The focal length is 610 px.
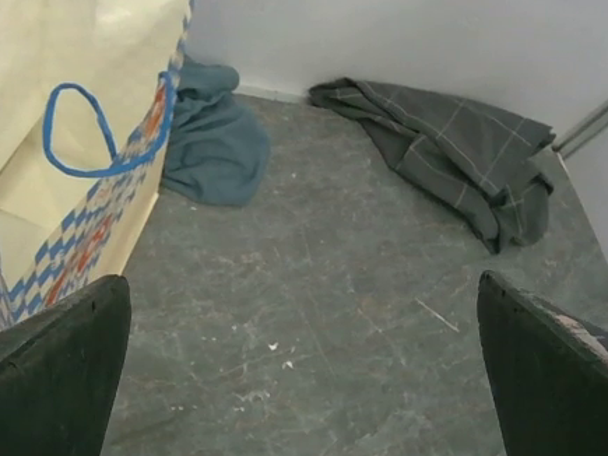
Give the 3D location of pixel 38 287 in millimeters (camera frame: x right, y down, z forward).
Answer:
(-143, 32, 327)

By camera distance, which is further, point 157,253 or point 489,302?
point 157,253

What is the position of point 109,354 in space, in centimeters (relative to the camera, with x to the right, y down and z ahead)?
(-4.2, 2.7, 13.3)

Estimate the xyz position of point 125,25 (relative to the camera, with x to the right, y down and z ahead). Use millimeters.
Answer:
(-123, -139, 410)

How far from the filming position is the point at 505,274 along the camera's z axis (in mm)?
847

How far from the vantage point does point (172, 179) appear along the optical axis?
0.677m

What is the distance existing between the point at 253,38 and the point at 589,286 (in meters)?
0.616

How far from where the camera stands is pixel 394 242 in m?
0.789

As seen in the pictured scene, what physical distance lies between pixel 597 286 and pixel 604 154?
245mm

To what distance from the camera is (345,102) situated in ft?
2.796

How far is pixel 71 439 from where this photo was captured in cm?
11.3

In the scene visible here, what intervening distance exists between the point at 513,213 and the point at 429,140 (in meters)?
0.167

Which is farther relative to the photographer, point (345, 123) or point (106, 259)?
point (345, 123)

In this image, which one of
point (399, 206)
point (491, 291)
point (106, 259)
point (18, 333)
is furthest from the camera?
point (399, 206)

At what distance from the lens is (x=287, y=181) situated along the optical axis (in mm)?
764

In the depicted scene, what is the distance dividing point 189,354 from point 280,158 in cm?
29.0

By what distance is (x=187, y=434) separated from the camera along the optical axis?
564mm

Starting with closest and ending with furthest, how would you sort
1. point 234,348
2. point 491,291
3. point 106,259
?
point 491,291
point 106,259
point 234,348

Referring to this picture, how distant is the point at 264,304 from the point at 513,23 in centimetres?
51.6

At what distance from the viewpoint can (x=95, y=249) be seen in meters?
0.449

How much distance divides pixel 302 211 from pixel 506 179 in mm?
307

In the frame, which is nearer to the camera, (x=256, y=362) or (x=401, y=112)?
(x=256, y=362)

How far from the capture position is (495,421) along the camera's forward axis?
71.6 centimetres
